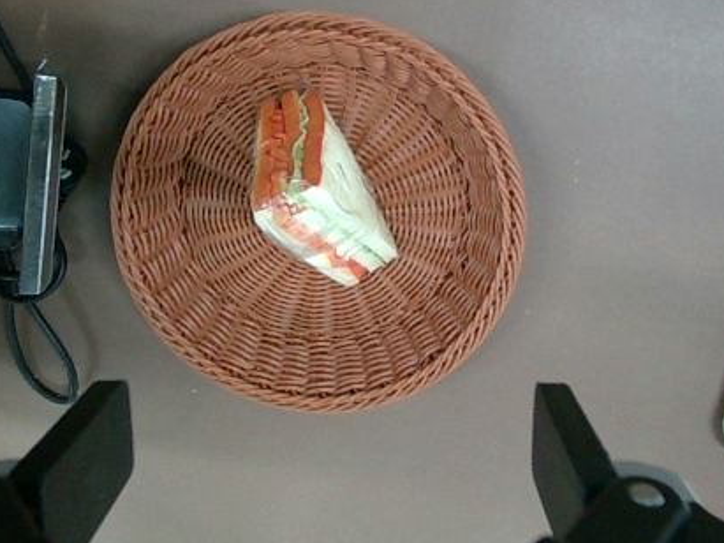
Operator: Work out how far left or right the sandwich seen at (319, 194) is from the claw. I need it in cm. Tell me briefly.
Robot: Probably 2.6 cm to the left.
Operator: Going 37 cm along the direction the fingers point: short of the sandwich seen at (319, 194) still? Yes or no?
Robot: no
